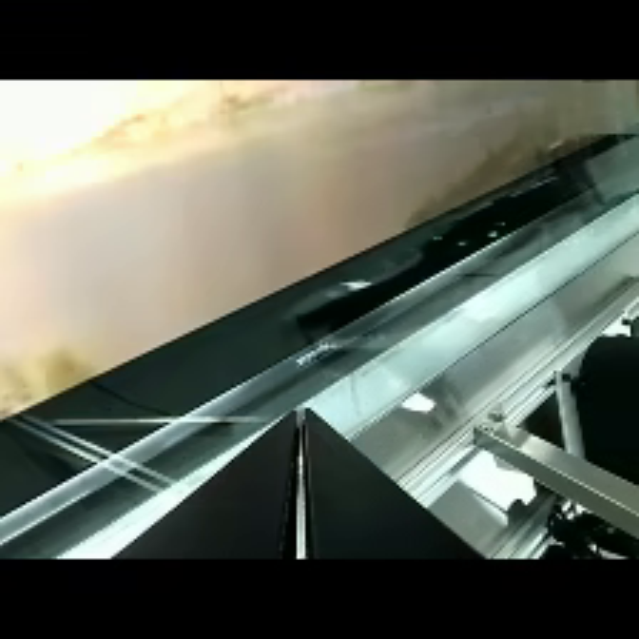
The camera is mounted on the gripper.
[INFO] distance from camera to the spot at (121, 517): 34.4 cm
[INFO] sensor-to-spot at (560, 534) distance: 60.7 cm
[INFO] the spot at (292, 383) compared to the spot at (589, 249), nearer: the spot at (292, 383)
